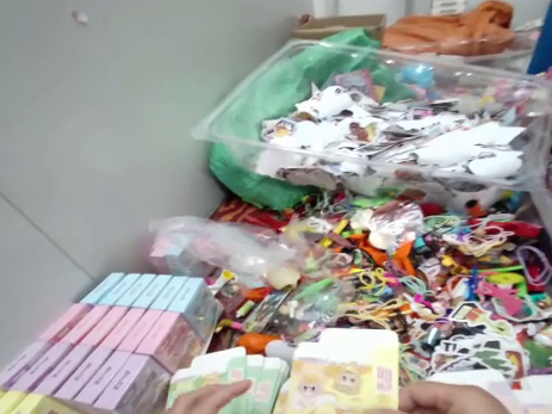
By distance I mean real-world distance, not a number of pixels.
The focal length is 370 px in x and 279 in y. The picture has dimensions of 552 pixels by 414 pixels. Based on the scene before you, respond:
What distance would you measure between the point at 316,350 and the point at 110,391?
0.199 m

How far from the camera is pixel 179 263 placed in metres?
0.519

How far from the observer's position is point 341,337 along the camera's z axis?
11.21 inches

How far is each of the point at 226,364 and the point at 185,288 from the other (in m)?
0.127

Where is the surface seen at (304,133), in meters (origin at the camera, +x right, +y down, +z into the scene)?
(0.048, -0.155, 0.639)

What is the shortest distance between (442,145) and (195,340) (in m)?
0.467

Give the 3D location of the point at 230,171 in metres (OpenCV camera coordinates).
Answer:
(-0.085, -0.084, 0.721)

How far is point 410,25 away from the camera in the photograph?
1.593 m

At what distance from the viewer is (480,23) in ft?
4.500

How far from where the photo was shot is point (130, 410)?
1.056ft

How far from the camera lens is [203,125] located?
1.861ft

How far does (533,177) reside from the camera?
45.0 cm

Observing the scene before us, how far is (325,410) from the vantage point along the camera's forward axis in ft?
0.826

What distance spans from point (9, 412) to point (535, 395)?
47.0 centimetres

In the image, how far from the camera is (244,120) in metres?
0.648

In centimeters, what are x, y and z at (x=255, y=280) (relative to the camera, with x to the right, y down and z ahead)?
(-2.8, 13.7, 51.3)

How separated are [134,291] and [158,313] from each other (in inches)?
2.34
